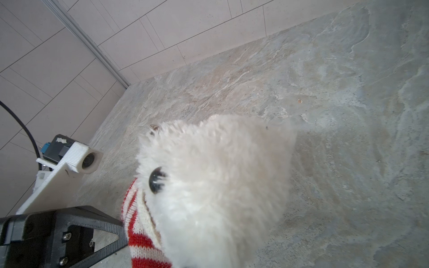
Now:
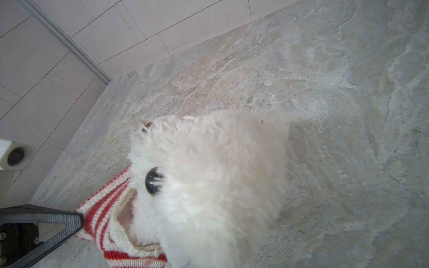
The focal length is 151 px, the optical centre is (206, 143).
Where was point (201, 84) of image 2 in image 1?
[215, 94]
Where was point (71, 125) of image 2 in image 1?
[92, 125]
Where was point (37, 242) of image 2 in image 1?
moved
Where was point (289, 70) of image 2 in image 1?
[300, 86]
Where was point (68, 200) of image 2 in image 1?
[88, 194]
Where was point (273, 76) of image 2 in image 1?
[285, 90]
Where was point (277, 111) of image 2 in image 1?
[287, 124]
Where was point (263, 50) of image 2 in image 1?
[276, 65]
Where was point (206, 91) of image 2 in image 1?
[219, 100]
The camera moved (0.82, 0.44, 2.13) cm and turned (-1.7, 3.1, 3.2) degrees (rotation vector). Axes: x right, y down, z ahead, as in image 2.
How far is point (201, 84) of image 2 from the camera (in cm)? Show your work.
In image 1: (215, 94)
Lens distortion: small
With the camera's turn undone = (215, 94) rotated by (1.7, -3.1, -3.2) degrees = (204, 89)
Disparity in y = 89 − 84 = 5 px, too small to triangulate
Depth by eye ≈ 40.6 cm
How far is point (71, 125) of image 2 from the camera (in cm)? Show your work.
In image 1: (92, 125)
Lens distortion: small
With the camera's turn undone = (92, 125) rotated by (1.7, -3.1, -3.2) degrees = (77, 126)
Disparity in x = 77 − 71 = 6 px, too small to triangulate
Depth by eye ≈ 66.3 cm
